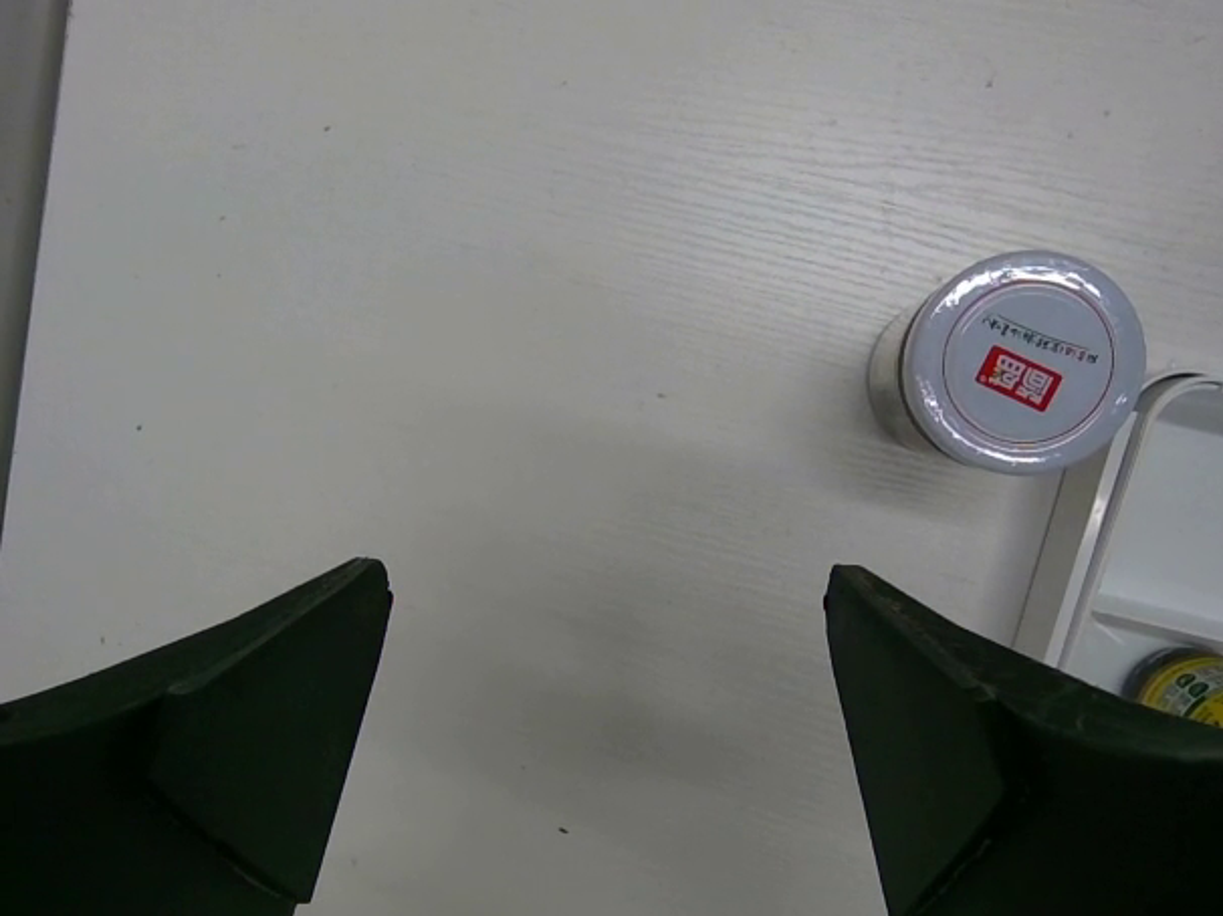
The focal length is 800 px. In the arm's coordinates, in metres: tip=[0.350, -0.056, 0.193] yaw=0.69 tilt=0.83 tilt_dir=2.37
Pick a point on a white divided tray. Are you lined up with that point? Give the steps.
White divided tray: pixel (1167, 539)
Going straight down, the gripper lands at: (676, 506)
Offset right in the image ≈ 0.185 m
Offset up in the image ≈ -0.010 m
Image right, in the arm's axes = (cos(yaw), sin(yaw)) = (cos(0.69), sin(0.69)) = (0.771, 0.637)
Image up, in the arm's axes = (-sin(yaw), cos(yaw)) = (-0.637, 0.771)
Move = offset right · image right + offset up · image up = 0.185 · (0.771, 0.637) + (-0.010) · (-0.637, 0.771) = (0.149, 0.110) m
New position = tip + move = (0.350, -0.056) + (0.149, 0.110) = (0.499, 0.054) m
Length of the move = √(0.149² + 0.110²) = 0.185 m
Lined up (within 0.02 m)? 0.185 ≥ 0.02, so no
